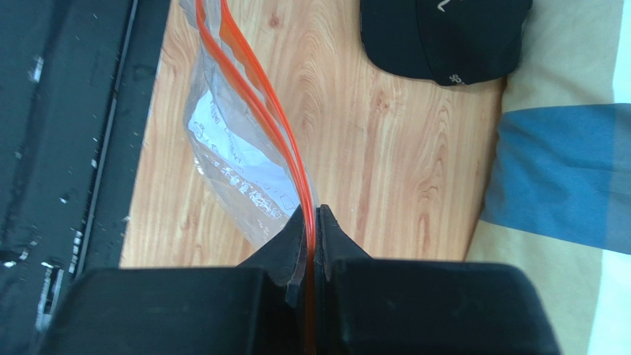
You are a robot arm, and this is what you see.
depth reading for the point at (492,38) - 0.386 m
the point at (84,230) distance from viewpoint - 0.317 m
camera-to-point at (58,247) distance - 0.308 m
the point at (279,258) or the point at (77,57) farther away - the point at (77,57)
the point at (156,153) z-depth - 0.340 m
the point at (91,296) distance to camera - 0.033 m
